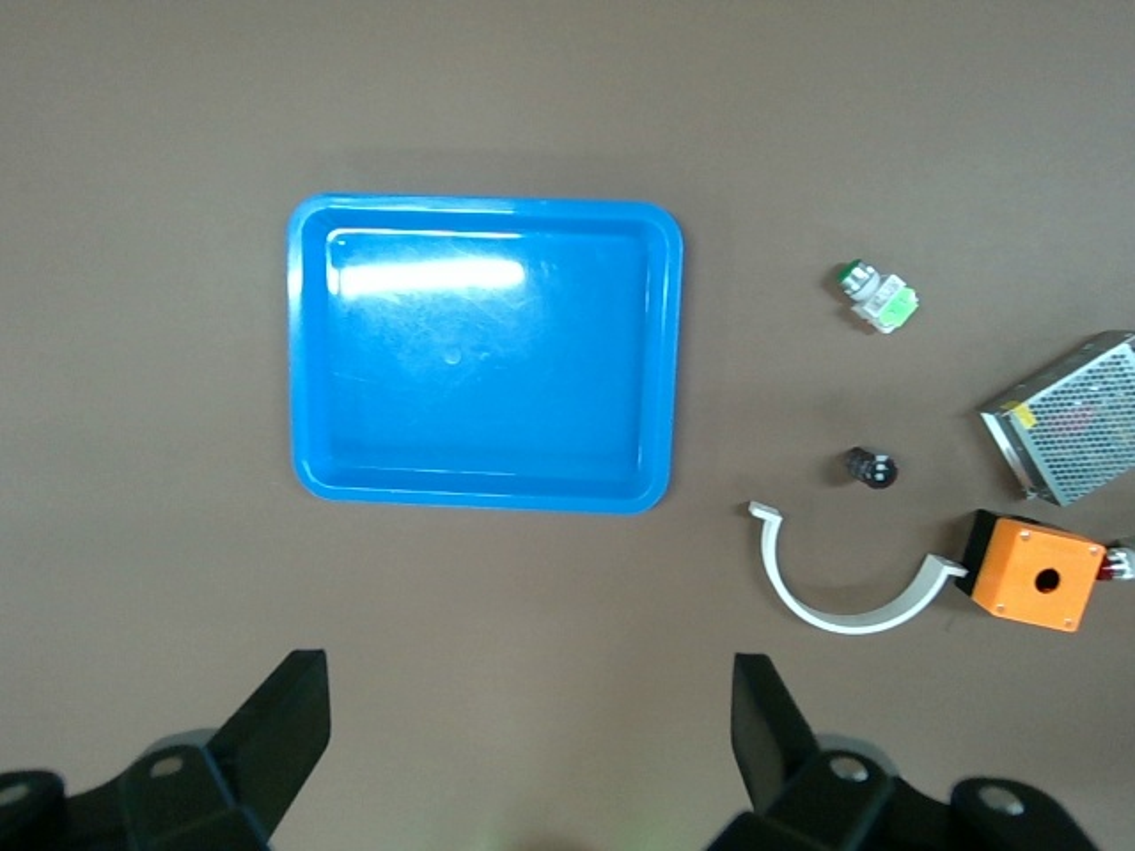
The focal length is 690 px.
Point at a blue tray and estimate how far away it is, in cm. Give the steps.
Position in the image: (313, 355)
Opposite edges: (289, 347), (675, 359)
Span in the image = sqrt((675 - 289)^2 + (359 - 347)^2) = 386 px
True span: about 33.3 cm
Distance from the camera = focal length * true span / span in the image = 690 * 33.3 / 386 = 59.5 cm
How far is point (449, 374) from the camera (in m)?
0.620
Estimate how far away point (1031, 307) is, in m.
0.592
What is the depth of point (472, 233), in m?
0.598
